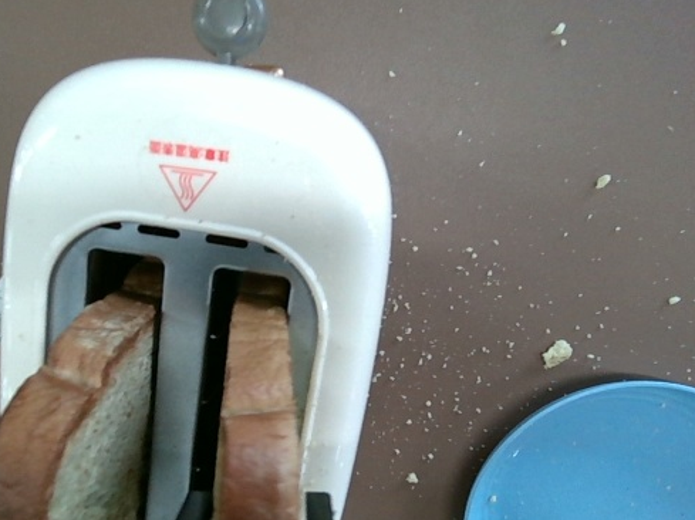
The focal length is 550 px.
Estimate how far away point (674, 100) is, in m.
0.301
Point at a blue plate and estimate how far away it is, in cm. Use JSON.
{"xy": [606, 507], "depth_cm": 36.0}
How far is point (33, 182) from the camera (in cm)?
16.8
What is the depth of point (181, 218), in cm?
16.9
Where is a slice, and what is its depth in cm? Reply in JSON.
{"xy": [257, 466], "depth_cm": 11.6}
